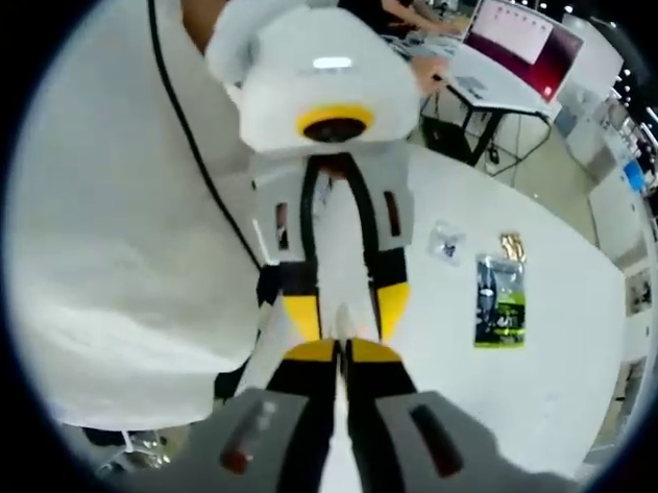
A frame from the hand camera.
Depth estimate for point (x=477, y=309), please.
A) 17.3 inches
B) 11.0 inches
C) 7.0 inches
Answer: B
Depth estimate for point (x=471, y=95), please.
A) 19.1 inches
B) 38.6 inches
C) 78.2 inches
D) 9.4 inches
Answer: D
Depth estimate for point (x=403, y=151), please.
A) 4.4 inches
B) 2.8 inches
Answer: A
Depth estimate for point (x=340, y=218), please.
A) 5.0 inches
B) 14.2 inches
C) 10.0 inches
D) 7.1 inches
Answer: B
